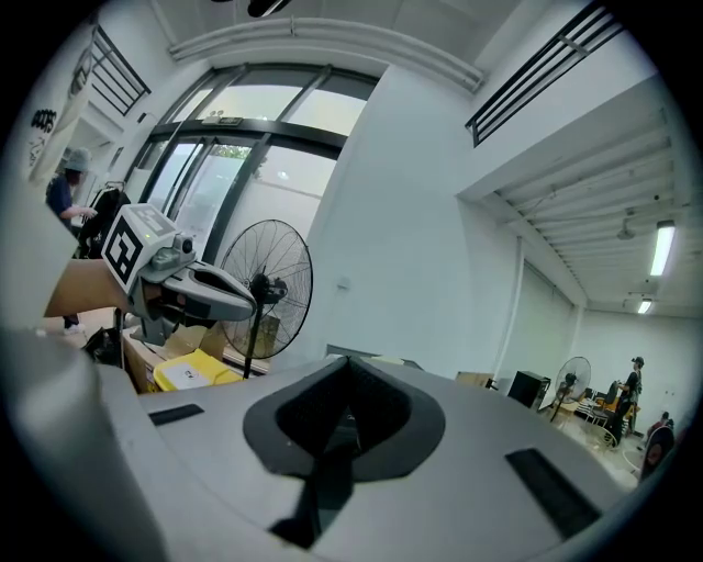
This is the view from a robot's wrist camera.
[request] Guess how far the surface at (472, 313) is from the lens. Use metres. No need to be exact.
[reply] 1.4m
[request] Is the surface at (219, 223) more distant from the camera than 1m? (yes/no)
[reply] Yes
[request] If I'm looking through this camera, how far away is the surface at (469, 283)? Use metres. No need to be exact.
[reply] 1.4m
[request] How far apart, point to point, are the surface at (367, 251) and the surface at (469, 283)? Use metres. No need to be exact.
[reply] 1.1m
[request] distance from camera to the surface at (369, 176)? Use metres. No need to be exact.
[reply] 1.3m
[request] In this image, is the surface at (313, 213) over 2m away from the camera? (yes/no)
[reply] No
